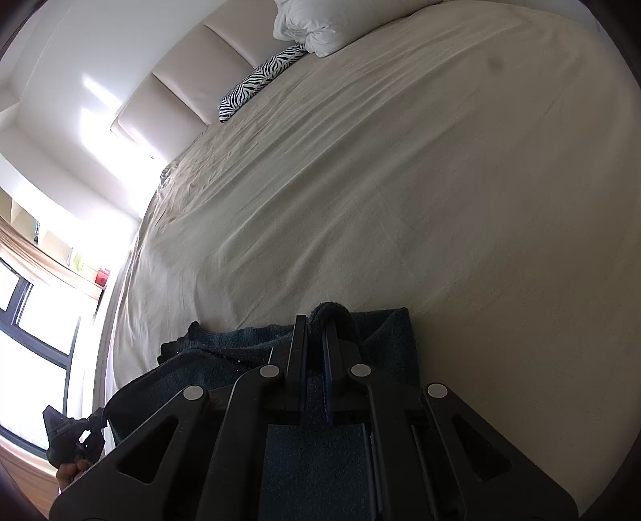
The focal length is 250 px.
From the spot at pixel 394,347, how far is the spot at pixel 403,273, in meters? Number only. 0.056
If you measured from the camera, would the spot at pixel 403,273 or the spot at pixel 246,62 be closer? spot at pixel 403,273
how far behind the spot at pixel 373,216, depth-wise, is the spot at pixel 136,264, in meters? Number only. 0.558
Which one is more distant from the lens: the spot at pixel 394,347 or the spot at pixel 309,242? spot at pixel 309,242
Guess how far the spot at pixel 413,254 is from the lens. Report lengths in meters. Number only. 0.176
